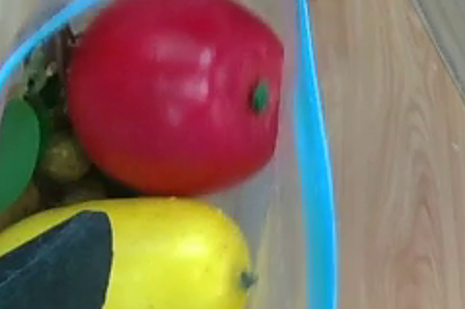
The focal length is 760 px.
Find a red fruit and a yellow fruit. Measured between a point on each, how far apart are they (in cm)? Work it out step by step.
Red fruit: at (174, 70), depth: about 25.0 cm
Yellow fruit: at (179, 276), depth: about 25.1 cm
Gap across the image: about 6.8 cm
Depth gap = 25.1 - 25.0 = 0.1 cm
Straight-line distance = sqrt(gap across the image^2 + depth gap^2) = sqrt(6.8^2 + 0.1^2) = 6.8 cm
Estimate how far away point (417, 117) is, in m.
0.566
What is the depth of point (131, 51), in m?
0.251
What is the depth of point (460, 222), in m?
0.558
